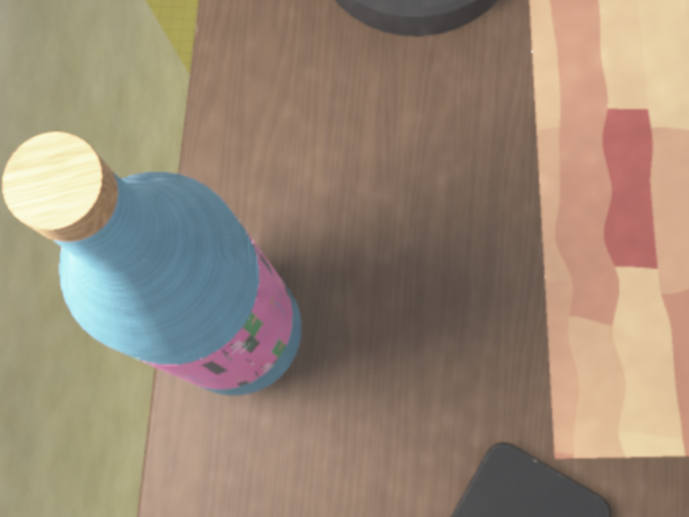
Give me the depth of the surface at (x=145, y=264).
a: 14.9 inches b: 9.0 inches c: 24.7 inches
a
How far apart, point to point, are the surface at (x=465, y=295) and the bottle located at (x=156, y=267)?
a: 17.9 inches b: 5.9 inches c: 10.3 inches d: 3.4 inches
c
Is the surface at (x=25, y=183) at a shallower depth than the bottle located at (x=156, y=267)?
a: No b: Yes
b
What's the z-distance of the surface at (x=555, y=511) from the camera?
a: 22.4 inches b: 11.5 inches
a
distance camera the surface at (x=631, y=490)
a: 5.8 inches b: 22.6 inches c: 11.5 inches d: 2.9 inches
b
What's the distance to the surface at (x=255, y=127) from the camera position?
a: 25.1 inches b: 3.2 inches c: 6.4 inches d: 12.6 inches
a
